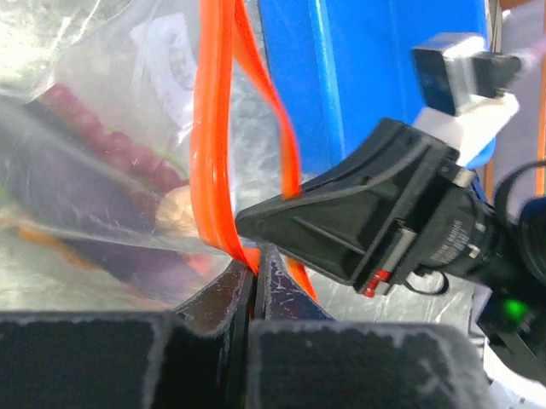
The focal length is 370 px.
In this image, the depth of the spot at pixel column 407, row 135 is roughly two hundred thirteen millimetres.
The spot at pixel column 165, row 103 appears at a camera distance of three hundred ten millimetres.
In this photo, of the spot at pixel column 259, row 208 and the spot at pixel column 42, row 135, the one closer to the camera is the spot at pixel column 259, row 208.
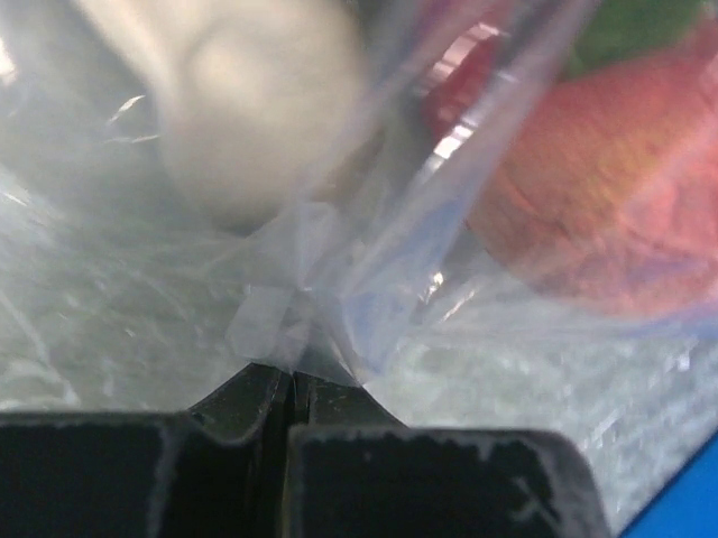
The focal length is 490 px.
In this image, the depth of the spot at pixel column 479, row 336 is roughly two hundred one millimetres.
The spot at pixel column 284, row 209 appears at a camera distance of one hundred forty-two millimetres.
In this photo, of the spot at pixel column 239, row 429 and the spot at pixel column 562, row 283, the one closer to the camera is the spot at pixel column 239, row 429.
